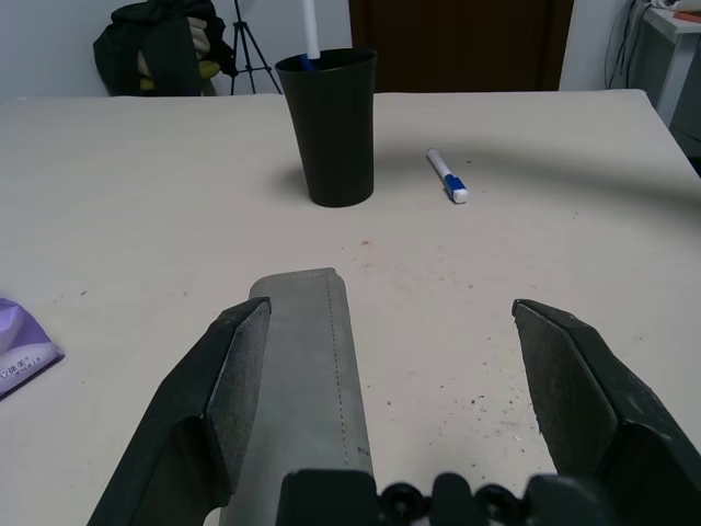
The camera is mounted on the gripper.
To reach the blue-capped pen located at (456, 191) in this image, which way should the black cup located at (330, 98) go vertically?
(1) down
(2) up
1
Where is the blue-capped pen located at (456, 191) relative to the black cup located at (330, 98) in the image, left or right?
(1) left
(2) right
2
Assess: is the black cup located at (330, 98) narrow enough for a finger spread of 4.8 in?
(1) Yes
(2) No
1
